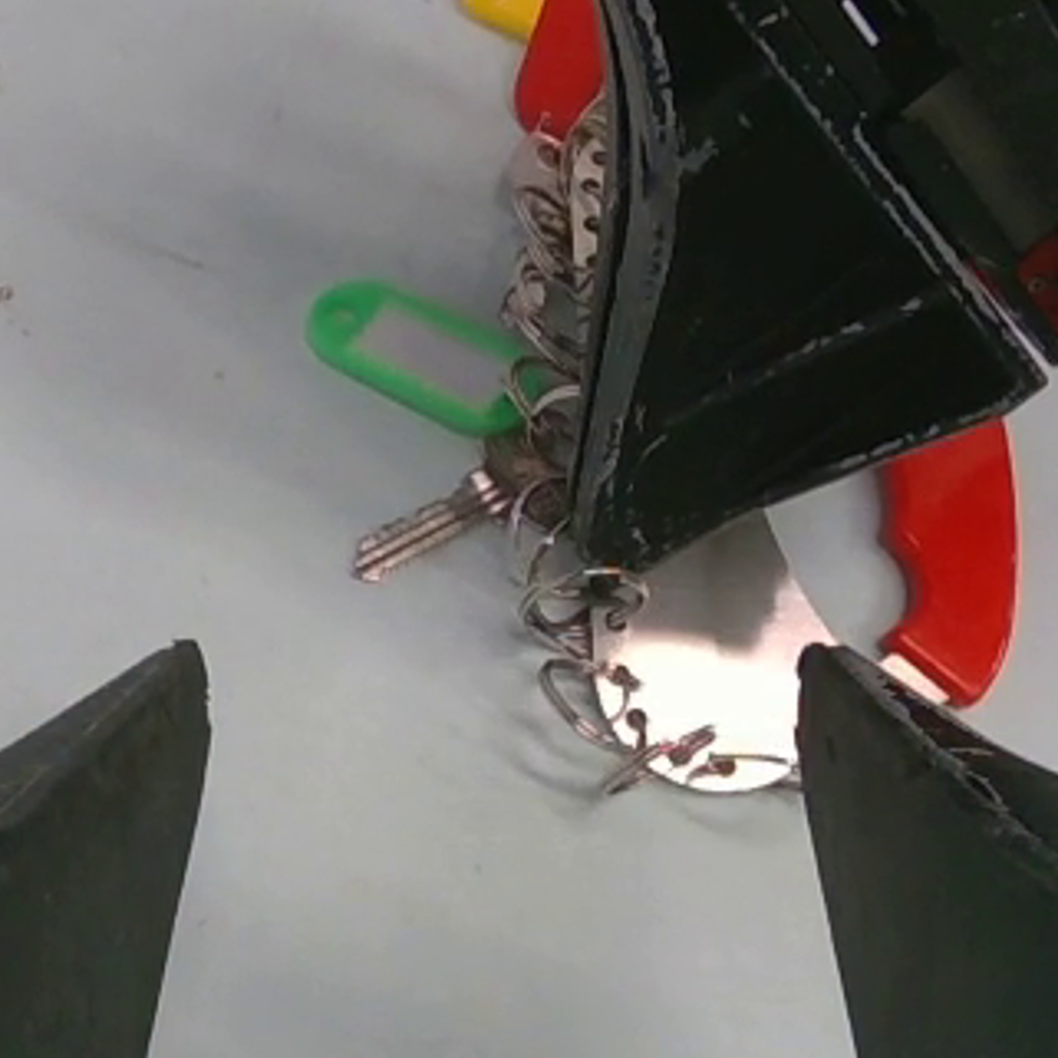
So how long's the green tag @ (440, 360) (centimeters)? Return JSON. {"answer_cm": 4.3}
